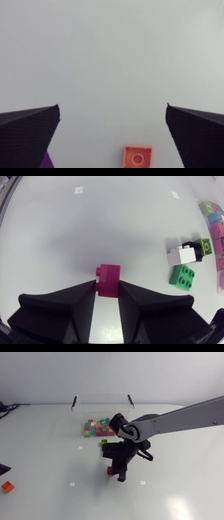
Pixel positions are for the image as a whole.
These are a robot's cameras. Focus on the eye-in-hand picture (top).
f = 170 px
the orange brick @ <137, 159> distance to camera ... 19.5 centimeters
the point at <149, 16> camera depth ... 24.6 centimeters
the point at <177, 160> camera range ... 19.0 centimeters
the point at <55, 44> z-depth ... 27.3 centimeters
